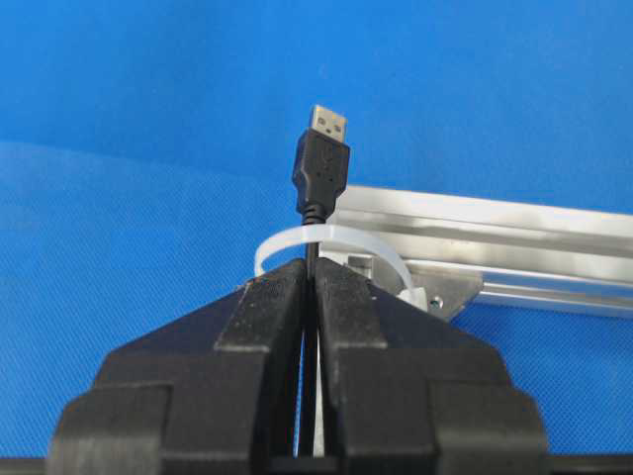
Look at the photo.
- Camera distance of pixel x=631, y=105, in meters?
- 0.283 meters or so.
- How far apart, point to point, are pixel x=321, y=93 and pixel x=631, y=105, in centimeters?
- Just about 13.7 centimeters.
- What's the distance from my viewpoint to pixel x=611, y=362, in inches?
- The depth is 9.1 inches.
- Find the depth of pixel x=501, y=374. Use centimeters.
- About 8.4 centimeters from the camera.
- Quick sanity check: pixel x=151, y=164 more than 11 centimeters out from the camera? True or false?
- true
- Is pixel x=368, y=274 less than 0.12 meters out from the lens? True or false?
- false
